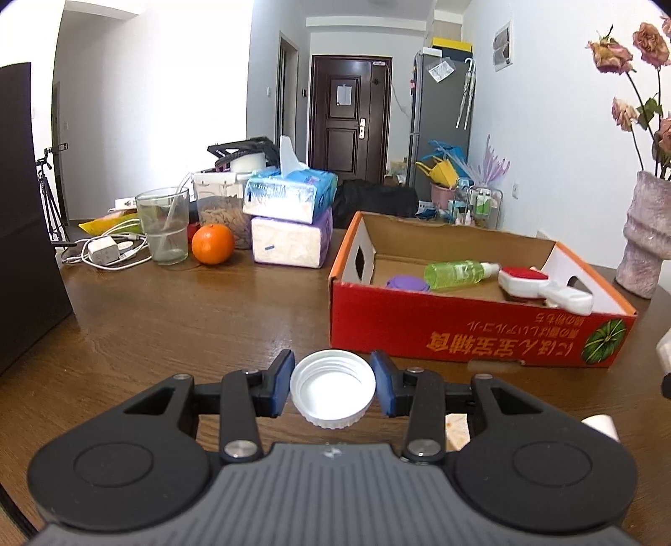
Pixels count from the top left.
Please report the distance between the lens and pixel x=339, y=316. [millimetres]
Close to 258 mm.
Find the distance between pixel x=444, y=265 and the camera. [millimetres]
Looks like 381 mm.
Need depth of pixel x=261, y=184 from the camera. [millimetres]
Pixel x=261, y=184 sits about 394 mm away.
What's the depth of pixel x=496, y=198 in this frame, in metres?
It's 1.786 m away.
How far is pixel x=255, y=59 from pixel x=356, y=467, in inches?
About 119.0 in, straight-line.
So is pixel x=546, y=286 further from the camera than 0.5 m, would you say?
no
